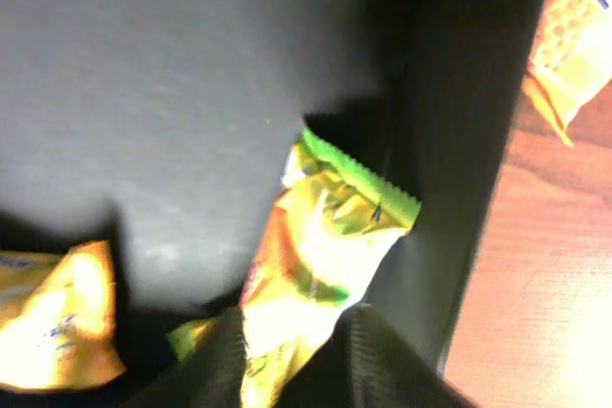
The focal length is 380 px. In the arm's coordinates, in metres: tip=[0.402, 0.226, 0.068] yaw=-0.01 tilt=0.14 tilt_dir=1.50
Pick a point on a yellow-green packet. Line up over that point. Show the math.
Yellow-green packet: at (327, 237)
Spot straight below the gripper: (293, 265)
Gap right in the picture ~ 0.011 m
Gap up in the picture ~ 0.011 m
Picture right, in the arm's axes = (cos(yaw), sin(yaw)) = (cos(-0.01), sin(-0.01)) = (1.000, -0.010)
Picture up, in the arm's axes = (-sin(yaw), cos(yaw)) = (0.010, 1.000)
Move = gap right * picture right + gap up * picture up = 0.011 * (1.000, -0.010) + 0.011 * (0.010, 1.000) = (0.011, 0.011) m
New position = tip + move = (0.402, 0.226) + (0.011, 0.011) = (0.413, 0.237) m
Length of the move = sqrt(0.011**2 + 0.011**2) = 0.016 m
Lined up already (within 0.02 m)? 0.016 < 0.02, so yes
